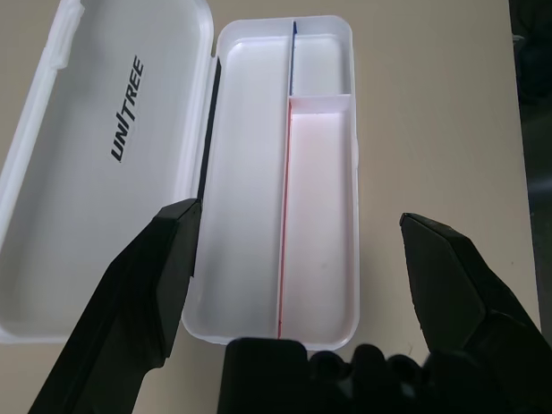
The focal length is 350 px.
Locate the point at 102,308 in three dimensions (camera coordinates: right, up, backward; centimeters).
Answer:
(-3.6, -2.1, -7.4)

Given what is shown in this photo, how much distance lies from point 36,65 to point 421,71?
271 millimetres

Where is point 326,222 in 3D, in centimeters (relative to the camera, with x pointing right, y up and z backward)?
(2.6, -0.8, -18.4)

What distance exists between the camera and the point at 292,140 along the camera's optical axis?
20.4 centimetres

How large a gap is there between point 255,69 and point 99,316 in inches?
7.50

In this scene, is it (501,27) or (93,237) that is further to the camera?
(501,27)

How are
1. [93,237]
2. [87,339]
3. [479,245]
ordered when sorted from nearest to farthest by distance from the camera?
[87,339]
[93,237]
[479,245]

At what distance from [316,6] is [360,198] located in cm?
14.7

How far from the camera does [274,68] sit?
22.4cm

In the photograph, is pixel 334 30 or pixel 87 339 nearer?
pixel 87 339

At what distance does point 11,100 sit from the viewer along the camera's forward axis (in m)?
0.250

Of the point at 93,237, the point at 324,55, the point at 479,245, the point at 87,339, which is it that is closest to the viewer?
the point at 87,339

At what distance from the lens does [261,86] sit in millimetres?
220

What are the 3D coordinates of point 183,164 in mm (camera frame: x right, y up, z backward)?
(-50, 23, -190)

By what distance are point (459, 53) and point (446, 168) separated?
0.081 metres

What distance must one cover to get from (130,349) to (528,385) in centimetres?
8.0

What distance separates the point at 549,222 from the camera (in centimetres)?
70.2

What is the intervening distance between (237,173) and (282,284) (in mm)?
67

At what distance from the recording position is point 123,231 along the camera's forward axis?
14.8cm

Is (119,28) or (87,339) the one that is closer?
(87,339)

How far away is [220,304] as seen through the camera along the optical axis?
176 mm

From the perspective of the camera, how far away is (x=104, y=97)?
14.5 cm

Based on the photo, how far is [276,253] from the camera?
181 millimetres
